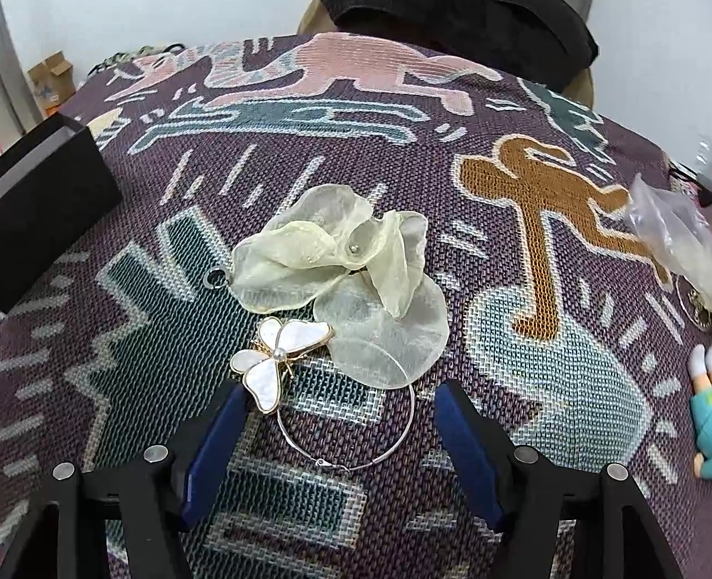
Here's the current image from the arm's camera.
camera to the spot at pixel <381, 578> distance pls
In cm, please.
8.3
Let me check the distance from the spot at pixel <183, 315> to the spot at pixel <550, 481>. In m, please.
0.148
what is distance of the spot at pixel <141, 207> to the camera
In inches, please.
6.9
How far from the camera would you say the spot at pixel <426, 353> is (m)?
0.126
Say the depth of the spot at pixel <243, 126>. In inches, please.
8.9
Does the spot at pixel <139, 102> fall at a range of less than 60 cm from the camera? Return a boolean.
true
